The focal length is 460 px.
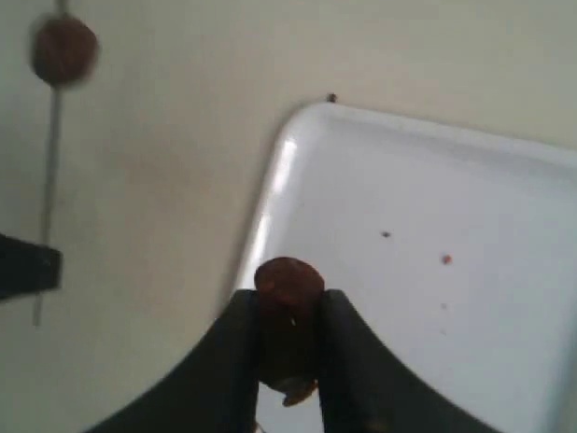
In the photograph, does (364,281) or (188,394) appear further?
(364,281)

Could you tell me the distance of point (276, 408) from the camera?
0.279m

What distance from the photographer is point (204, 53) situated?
35.3cm

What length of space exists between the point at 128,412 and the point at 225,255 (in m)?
0.253

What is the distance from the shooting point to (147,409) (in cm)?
6.8

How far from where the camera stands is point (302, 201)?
282 millimetres

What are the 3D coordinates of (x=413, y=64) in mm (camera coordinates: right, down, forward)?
(68, -83, 250)

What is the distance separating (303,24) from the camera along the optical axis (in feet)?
0.976

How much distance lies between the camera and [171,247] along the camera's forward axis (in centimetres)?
35.5

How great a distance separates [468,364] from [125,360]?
26.9cm

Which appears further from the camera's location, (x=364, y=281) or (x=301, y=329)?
(x=364, y=281)

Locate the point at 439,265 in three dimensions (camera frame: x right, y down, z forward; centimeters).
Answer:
(7.4, 2.4, 22.9)

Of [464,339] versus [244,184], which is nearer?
[464,339]

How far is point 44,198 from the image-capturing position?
48.2 cm

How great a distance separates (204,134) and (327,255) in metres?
0.142

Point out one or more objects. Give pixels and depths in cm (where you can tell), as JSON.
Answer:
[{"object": "date", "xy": [63, 49]}, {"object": "tray", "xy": [299, 140], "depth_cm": 28.5}]

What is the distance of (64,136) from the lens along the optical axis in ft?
1.537

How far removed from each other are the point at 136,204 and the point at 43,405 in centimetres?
22.0
